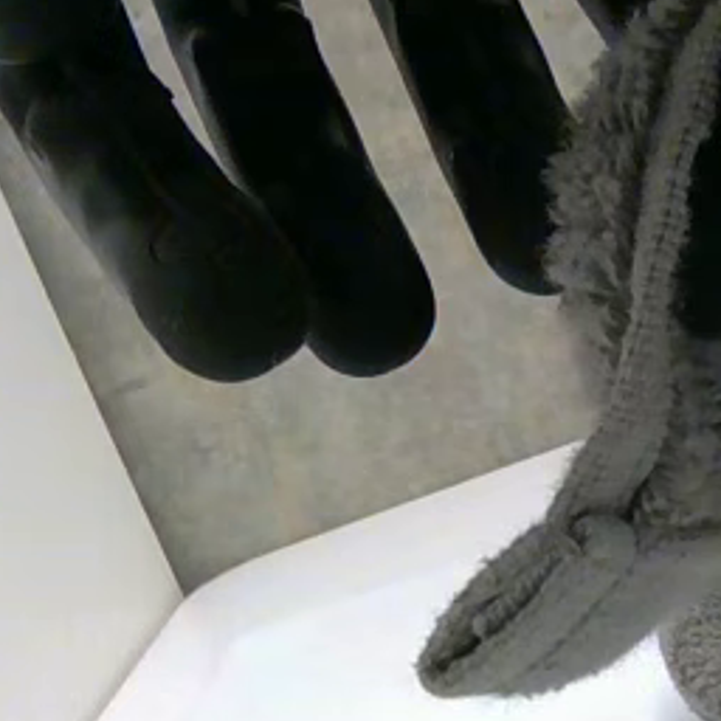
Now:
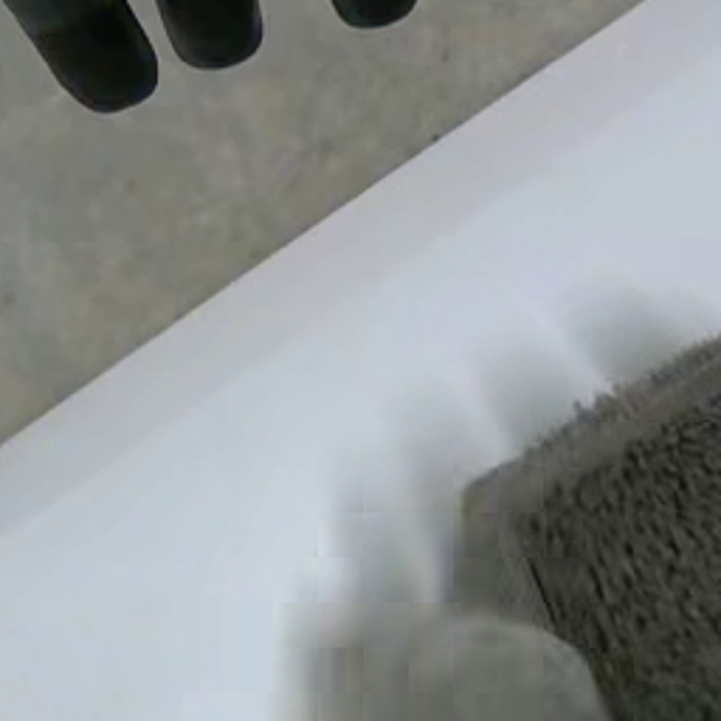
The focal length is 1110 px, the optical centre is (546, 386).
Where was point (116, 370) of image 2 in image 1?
[373, 519]
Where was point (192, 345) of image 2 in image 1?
[442, 516]
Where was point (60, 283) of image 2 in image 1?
[354, 445]
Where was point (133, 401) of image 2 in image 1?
[390, 546]
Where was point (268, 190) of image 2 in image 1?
[523, 415]
